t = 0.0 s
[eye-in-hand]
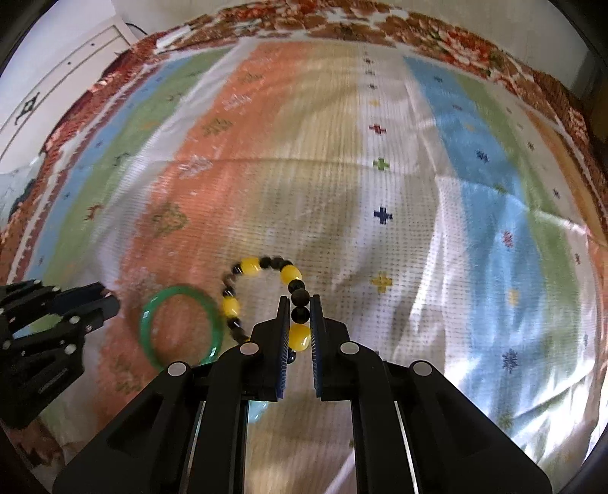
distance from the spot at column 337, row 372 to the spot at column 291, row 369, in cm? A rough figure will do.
Estimated: 9 centimetres.
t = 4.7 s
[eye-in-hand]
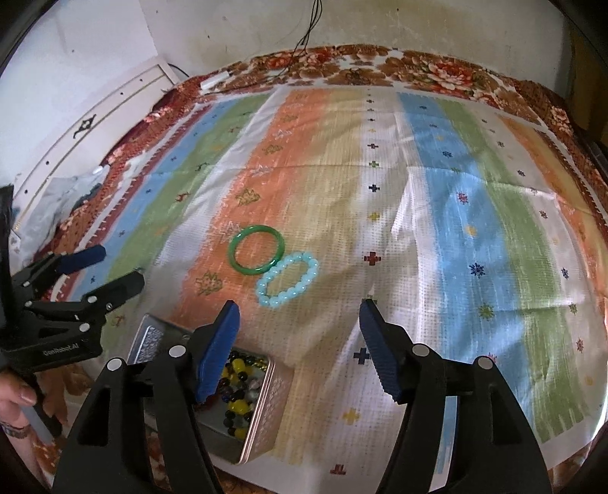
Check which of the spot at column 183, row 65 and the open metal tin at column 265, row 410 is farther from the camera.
The spot at column 183, row 65, by depth.
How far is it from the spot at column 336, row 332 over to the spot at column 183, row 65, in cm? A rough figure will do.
Best guess: 145 centimetres.
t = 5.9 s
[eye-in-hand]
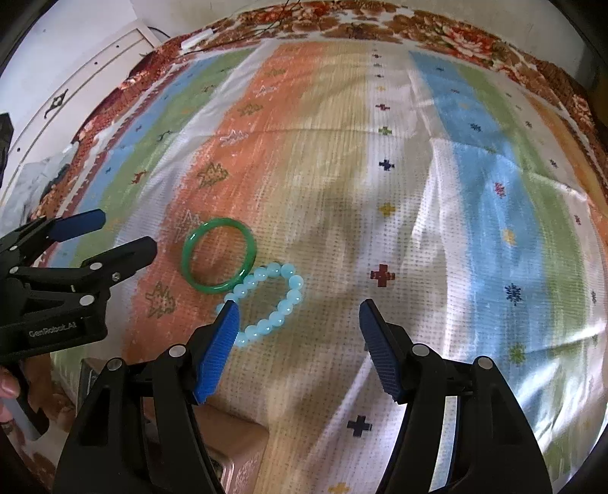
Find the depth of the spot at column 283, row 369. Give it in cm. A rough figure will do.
Close to 15 centimetres.
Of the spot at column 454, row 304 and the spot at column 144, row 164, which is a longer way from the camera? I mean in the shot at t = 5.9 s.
The spot at column 144, row 164 is deeper.
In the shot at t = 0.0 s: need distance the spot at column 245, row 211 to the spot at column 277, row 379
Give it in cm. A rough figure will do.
The distance is about 15 centimetres.
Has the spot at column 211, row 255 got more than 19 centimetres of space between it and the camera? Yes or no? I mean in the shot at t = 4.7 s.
Yes
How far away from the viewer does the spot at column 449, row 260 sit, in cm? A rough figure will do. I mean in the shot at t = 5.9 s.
The spot at column 449, row 260 sits about 17 centimetres away.
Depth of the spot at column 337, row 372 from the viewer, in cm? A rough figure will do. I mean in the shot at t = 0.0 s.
The depth is 7 centimetres.
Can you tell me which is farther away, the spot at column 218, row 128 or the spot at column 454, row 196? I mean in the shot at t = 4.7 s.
The spot at column 218, row 128, I'd say.
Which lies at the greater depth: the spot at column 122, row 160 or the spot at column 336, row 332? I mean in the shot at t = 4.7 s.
Probably the spot at column 122, row 160.
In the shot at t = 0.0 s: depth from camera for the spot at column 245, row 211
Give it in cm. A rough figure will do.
It's roughly 19 centimetres from the lens.
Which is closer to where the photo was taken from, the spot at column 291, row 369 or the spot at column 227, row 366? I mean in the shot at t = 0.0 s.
It's the spot at column 227, row 366.
